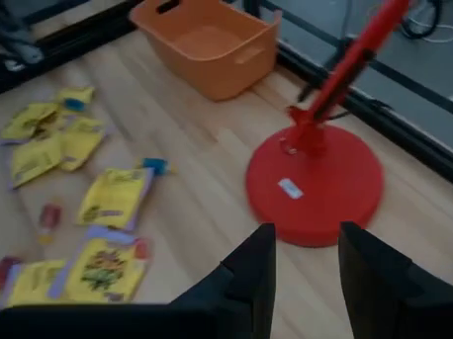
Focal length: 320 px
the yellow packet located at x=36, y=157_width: 69 millimeters.
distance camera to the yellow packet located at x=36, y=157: 412 millimeters.
